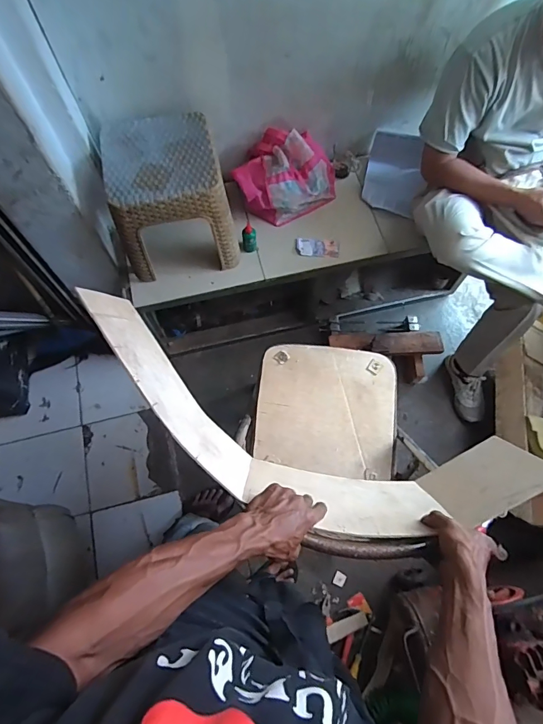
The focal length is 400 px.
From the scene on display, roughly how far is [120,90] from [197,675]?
121.2 centimetres

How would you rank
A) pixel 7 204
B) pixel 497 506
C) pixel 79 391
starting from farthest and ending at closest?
pixel 79 391
pixel 7 204
pixel 497 506

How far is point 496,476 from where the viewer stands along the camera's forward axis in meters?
0.650

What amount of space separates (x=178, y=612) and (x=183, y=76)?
1161 mm

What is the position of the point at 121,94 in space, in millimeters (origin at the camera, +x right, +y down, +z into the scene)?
(-382, -681, 1029)

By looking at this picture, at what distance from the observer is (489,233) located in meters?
0.974

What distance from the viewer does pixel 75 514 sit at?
1.241 metres

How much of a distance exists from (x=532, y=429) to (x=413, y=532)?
0.801m

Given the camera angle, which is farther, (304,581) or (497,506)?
(304,581)

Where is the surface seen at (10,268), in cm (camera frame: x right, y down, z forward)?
(-76.2, -27.4, 118.1)

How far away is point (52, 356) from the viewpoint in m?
1.384

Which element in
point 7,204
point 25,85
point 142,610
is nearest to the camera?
point 142,610

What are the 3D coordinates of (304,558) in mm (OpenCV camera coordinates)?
(102, 603, 1241)

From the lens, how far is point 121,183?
3.151 ft

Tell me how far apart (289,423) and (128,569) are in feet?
2.121

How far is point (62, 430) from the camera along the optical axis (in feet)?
4.470

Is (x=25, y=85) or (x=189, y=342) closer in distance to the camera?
(x=25, y=85)

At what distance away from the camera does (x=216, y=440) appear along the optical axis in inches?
28.21

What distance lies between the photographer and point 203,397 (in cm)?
140.0

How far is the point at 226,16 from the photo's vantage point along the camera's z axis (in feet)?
3.192

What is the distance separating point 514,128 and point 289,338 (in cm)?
89.3

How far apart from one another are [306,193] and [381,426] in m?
0.701

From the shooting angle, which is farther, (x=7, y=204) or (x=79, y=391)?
(x=79, y=391)
